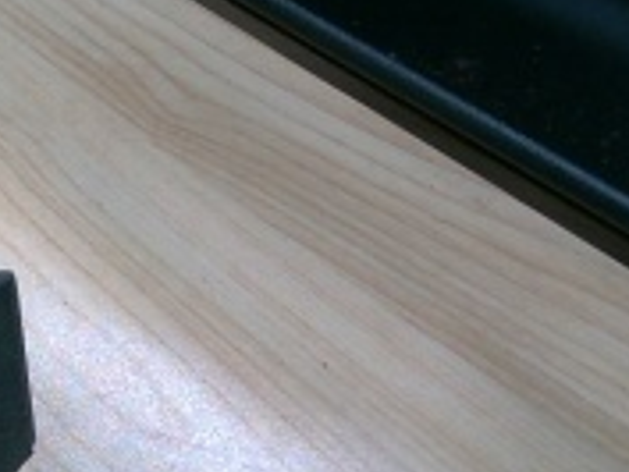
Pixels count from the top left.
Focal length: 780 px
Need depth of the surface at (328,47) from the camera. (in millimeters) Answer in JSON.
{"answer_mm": 270}

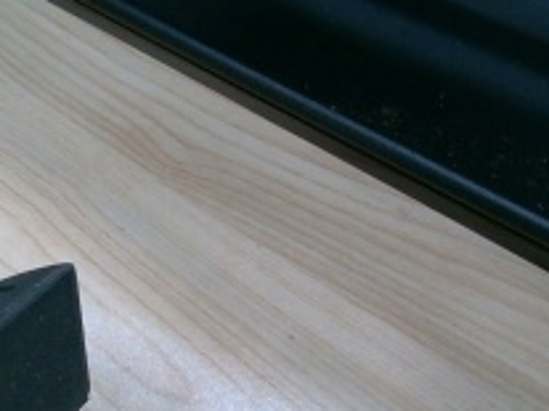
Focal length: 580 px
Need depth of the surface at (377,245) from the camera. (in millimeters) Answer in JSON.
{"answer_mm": 231}

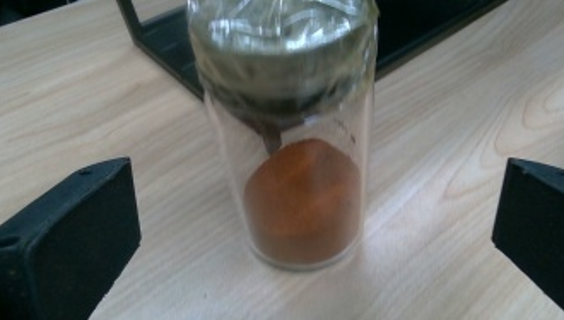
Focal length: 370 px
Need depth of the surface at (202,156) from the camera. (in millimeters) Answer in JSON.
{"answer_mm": 274}

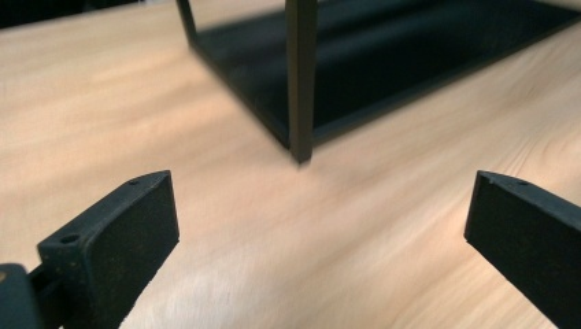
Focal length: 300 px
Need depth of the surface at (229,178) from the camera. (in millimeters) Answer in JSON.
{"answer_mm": 202}

